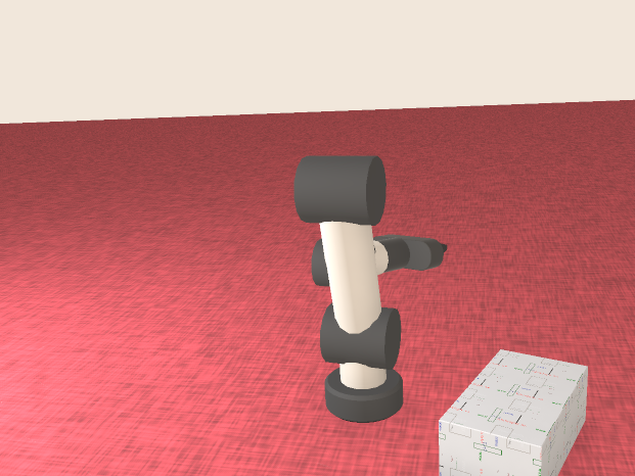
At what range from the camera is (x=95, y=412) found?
0.850m

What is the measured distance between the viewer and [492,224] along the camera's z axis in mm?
1616

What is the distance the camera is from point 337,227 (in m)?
0.708

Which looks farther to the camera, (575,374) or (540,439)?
(575,374)

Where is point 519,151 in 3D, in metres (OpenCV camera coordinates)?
(0.798, -0.340, 2.653)

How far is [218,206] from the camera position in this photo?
6.511 feet

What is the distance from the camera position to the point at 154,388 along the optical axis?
901mm

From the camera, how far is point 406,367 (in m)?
0.918

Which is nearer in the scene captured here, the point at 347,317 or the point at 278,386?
the point at 347,317

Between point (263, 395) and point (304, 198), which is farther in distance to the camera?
point (263, 395)

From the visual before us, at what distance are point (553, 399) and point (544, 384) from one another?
0.033 metres

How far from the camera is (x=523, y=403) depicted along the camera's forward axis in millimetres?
676

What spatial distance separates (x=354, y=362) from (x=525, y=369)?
0.191m

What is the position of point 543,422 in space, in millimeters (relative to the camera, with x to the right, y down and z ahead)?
(215, 176, 641)

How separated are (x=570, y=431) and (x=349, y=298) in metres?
0.268

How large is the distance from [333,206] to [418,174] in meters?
1.665

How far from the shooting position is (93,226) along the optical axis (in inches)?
72.29
